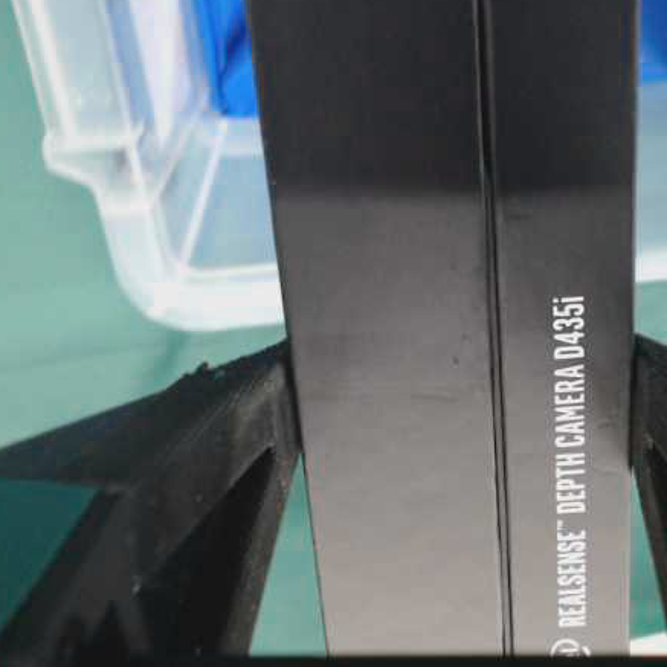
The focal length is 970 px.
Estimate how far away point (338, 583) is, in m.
0.161
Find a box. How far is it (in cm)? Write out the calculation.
Pixel: (458, 345)
Opposite edges: (284, 309), (631, 309)
Span in pixels = 631 − 284 = 347 px
True span ≈ 5.2 cm
Distance = focal length × true span / span in pixels = 970 × 5.2 / 347 = 14.5 cm
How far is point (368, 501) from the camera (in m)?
0.156
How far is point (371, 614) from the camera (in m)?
0.163
